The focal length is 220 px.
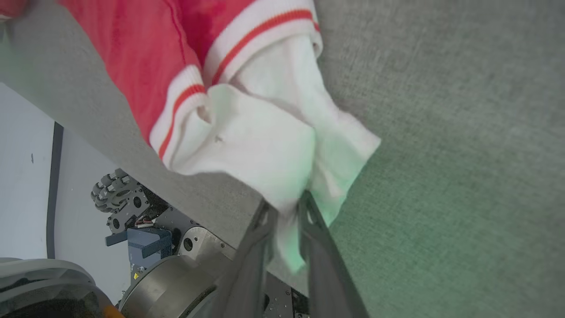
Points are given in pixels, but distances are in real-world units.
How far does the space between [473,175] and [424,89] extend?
0.043m

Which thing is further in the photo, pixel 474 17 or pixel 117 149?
pixel 117 149

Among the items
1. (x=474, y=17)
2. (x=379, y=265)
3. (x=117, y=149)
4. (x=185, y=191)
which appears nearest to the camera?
(x=474, y=17)

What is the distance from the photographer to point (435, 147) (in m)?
0.096

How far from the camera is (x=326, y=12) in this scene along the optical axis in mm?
100

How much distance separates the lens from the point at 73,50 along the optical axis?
0.188m

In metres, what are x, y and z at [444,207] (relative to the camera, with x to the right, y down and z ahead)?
(0.075, 0.015, 0.099)

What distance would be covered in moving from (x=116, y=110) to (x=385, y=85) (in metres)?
0.205

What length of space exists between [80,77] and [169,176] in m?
0.134

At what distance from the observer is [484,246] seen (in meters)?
0.096

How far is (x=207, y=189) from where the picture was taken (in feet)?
0.515

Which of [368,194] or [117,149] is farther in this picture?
[117,149]

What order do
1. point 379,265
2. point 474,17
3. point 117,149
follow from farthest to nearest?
point 117,149 > point 379,265 > point 474,17

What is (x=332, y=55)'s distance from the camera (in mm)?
104

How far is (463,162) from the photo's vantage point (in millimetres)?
93

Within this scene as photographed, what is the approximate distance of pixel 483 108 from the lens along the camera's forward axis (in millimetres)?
87

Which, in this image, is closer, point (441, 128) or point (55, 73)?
point (441, 128)

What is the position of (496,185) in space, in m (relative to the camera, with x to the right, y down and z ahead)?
(0.091, 0.004, 0.090)

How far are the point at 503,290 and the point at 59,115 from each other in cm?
39.6

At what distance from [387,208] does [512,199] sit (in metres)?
0.050

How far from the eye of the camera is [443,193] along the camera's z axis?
0.098 metres

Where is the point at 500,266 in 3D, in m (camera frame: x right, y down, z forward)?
(0.099, 0.042, 0.095)
